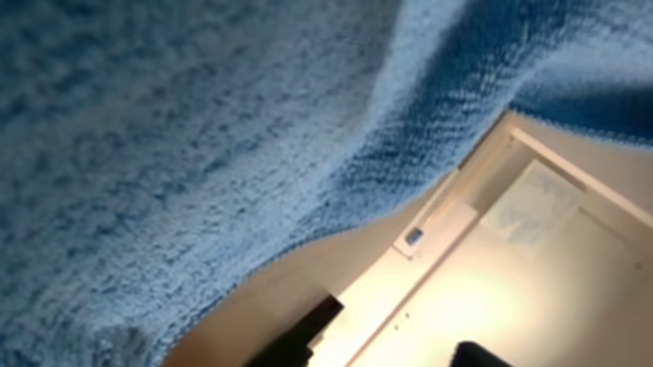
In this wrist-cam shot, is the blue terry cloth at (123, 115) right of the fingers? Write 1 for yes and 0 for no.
0
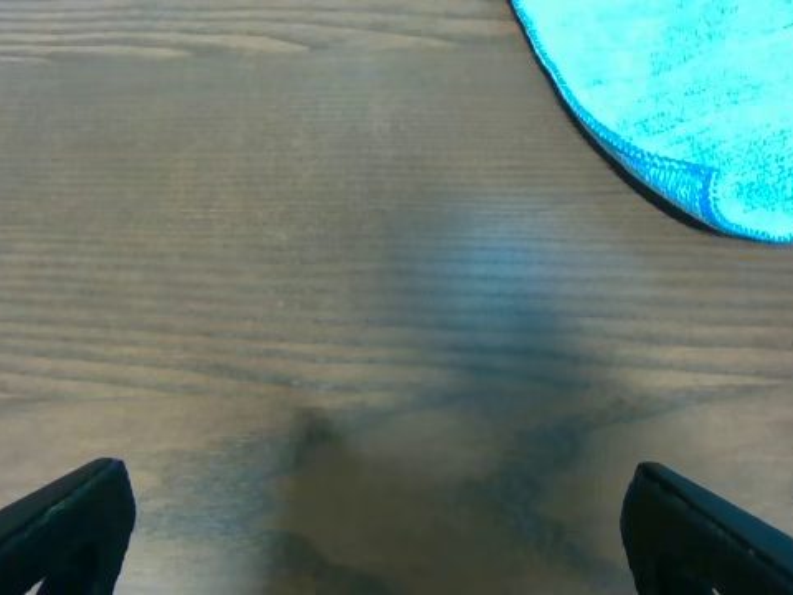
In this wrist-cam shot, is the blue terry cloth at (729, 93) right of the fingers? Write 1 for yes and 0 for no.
1
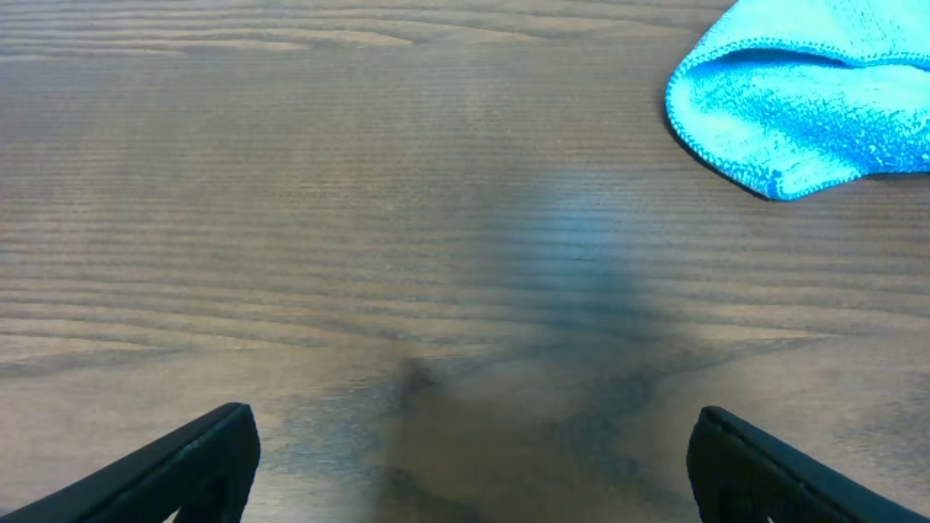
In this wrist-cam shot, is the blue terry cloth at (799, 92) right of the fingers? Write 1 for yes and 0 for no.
1
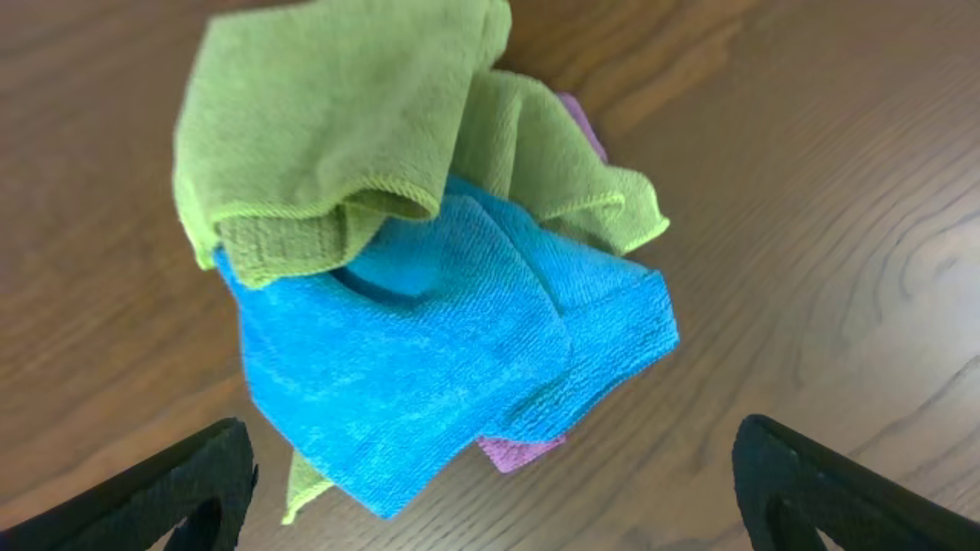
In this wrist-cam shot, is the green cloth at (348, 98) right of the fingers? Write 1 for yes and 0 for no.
0
